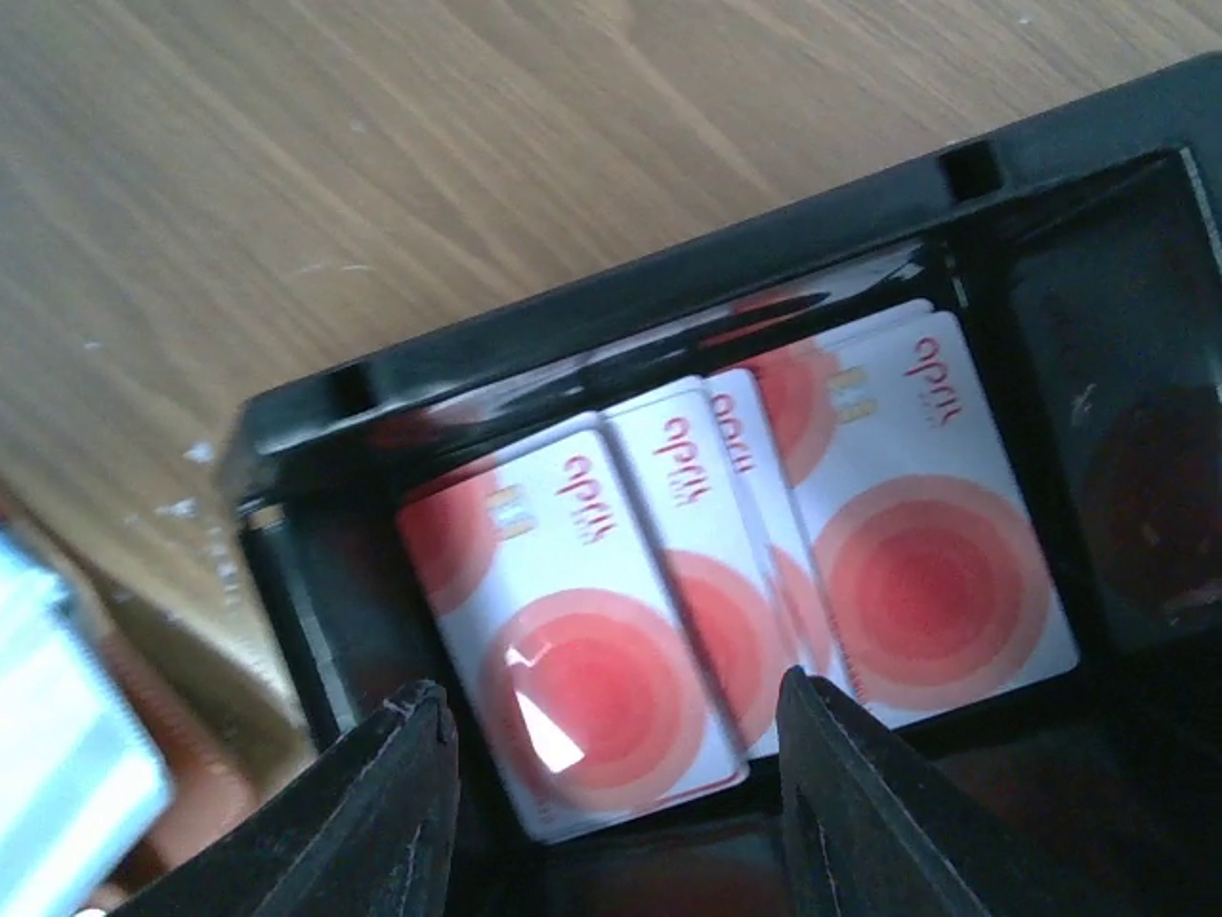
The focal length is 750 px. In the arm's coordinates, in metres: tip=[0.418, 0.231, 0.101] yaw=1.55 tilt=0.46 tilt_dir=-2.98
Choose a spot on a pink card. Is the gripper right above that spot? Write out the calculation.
Pink card: at (558, 621)
Spot straight below the gripper: (647, 603)
Offset right in the picture ≈ -0.021 m
Offset up in the picture ≈ -0.004 m
Picture right, in the arm's axes = (cos(yaw), sin(yaw)) = (cos(1.55), sin(1.55)) = (0.021, 1.000)
Picture up, in the arm's axes = (-sin(yaw), cos(yaw)) = (-1.000, 0.021)
Move = offset right · picture right + offset up · picture up = -0.021 · (0.021, 1.000) + (-0.004) · (-1.000, 0.021) = (0.004, -0.021) m
New position = tip + move = (0.418, 0.231) + (0.004, -0.021) = (0.422, 0.210) m
Length of the move = √(0.004² + (-0.021)²) = 0.021 m
Lined up (within 0.02 m)? 0.021 ≥ 0.02, so no
